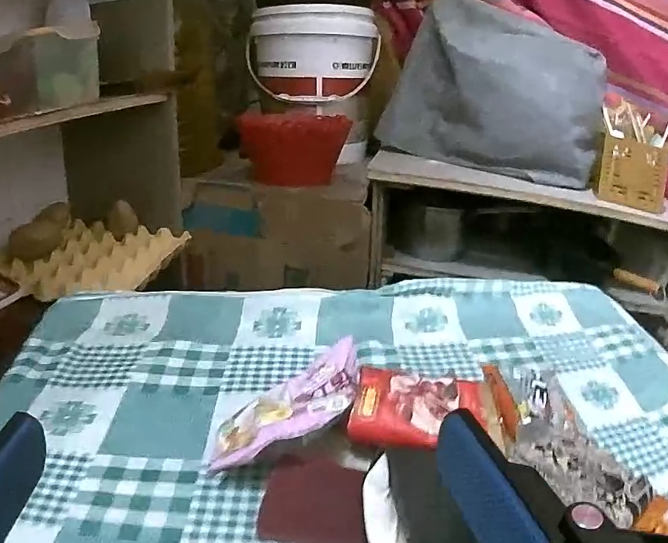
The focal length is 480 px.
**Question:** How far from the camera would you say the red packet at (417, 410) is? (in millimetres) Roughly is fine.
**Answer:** 289 millimetres

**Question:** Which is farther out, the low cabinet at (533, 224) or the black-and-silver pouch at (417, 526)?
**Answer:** The low cabinet

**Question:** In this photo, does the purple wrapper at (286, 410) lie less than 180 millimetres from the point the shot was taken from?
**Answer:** No

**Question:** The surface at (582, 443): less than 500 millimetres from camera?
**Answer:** Yes

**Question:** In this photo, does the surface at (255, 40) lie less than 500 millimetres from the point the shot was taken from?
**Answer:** No

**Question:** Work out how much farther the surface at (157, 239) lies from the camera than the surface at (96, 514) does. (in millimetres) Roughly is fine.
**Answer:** 566 millimetres

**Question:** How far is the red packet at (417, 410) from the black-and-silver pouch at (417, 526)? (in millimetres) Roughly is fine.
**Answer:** 84 millimetres

